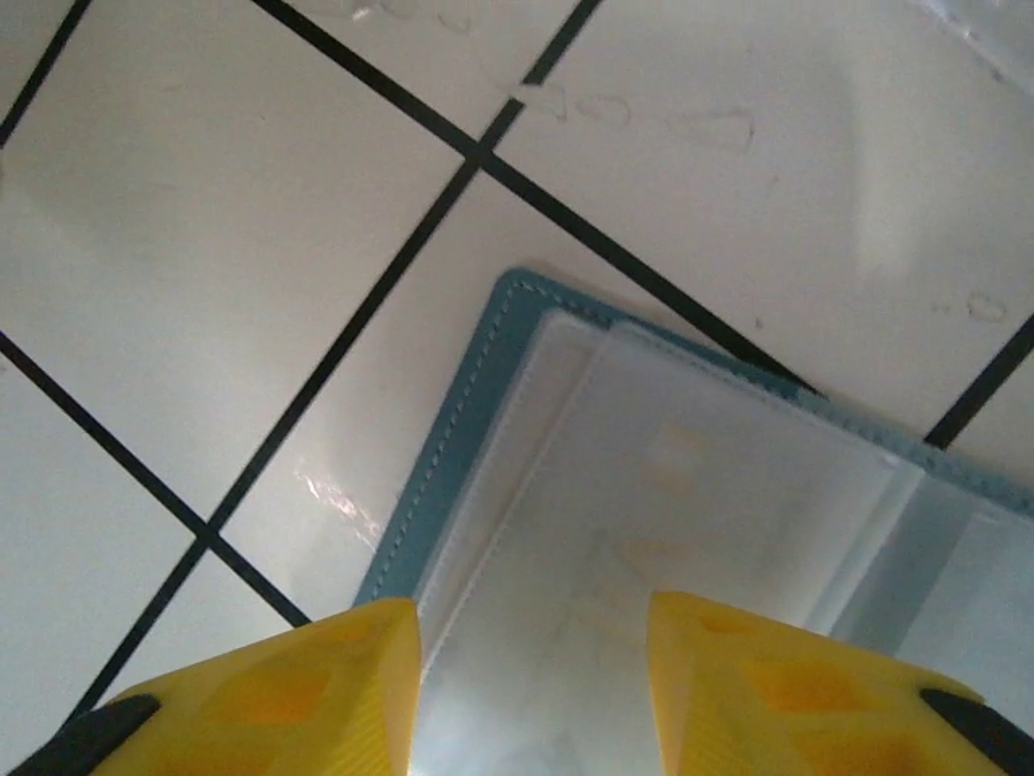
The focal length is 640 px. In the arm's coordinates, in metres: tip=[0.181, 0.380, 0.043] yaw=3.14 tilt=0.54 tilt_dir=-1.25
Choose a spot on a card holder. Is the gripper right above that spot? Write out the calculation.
Card holder: at (647, 485)
Where the gripper would land: (552, 593)
Offset right in the picture: about 0.017 m
Offset up in the picture: about 0.019 m
Picture right, in the arm's axes = (cos(yaw), sin(yaw)) = (cos(3.14), sin(3.14)) = (-1.000, 0.002)
Picture up, in the arm's axes = (-sin(yaw), cos(yaw)) = (-0.002, -1.000)
Move = offset right * picture right + offset up * picture up = 0.017 * (-1.000, 0.002) + 0.019 * (-0.002, -1.000) = (-0.017, -0.019) m
New position = tip + move = (0.181, 0.380) + (-0.017, -0.019) = (0.164, 0.361) m
Length of the move = sqrt((-0.017)^2 + (-0.019)^2) = 0.025 m
Lined up (within 0.02 m)? 0.025 >= 0.02, so no
